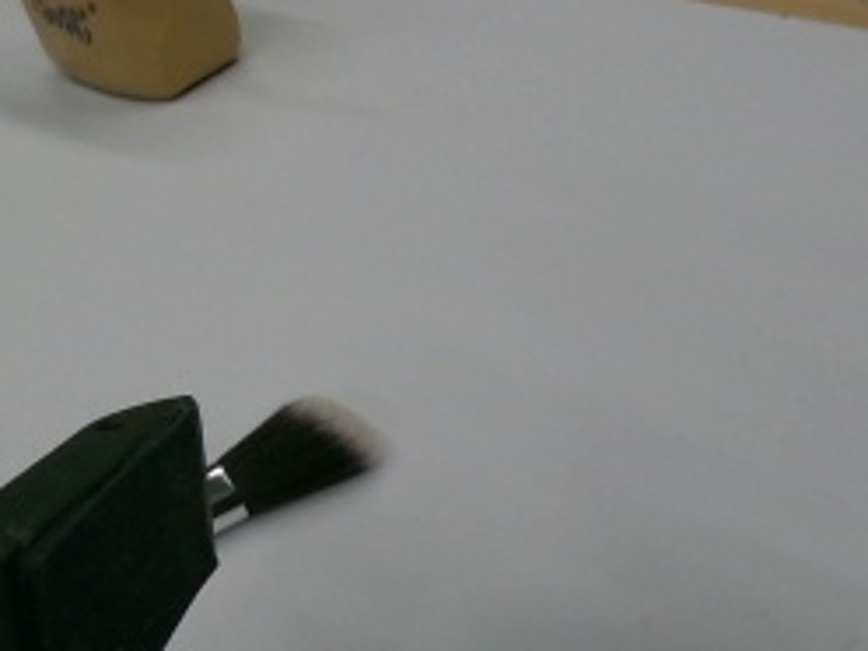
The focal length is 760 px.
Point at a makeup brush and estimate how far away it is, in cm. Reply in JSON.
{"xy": [313, 446], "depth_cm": 18.6}
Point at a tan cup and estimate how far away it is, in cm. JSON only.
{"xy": [138, 36], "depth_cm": 29.1}
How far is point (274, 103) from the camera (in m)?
0.312
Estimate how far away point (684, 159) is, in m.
0.281
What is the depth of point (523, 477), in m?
0.190
